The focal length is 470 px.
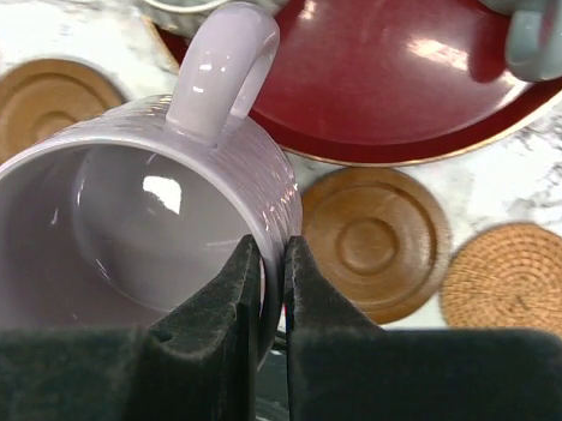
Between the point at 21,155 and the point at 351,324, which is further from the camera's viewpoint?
the point at 21,155

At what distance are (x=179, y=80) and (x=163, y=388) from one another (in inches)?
3.84

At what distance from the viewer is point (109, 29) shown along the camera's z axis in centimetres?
30.6

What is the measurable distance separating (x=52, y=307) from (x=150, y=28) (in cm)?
18.0

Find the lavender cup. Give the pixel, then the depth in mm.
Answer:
(126, 217), 181 mm

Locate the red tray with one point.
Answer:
[390,52]

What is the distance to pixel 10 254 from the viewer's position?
151mm

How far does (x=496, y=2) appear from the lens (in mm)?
251

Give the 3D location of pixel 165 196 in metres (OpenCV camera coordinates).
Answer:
(-0.044, -0.006, 0.180)

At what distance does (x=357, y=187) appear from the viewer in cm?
30.1

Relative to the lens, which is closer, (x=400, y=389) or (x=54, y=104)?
(x=400, y=389)

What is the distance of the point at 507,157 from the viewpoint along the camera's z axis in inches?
11.56

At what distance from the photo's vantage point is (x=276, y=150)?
172 millimetres

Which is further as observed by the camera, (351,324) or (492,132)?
(492,132)

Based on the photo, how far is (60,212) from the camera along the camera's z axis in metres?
0.170

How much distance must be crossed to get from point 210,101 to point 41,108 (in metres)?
0.242

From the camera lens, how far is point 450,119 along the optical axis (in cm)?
28.7

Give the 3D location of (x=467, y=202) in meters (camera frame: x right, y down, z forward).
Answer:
(0.122, -0.006, 0.304)

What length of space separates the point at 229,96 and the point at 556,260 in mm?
267
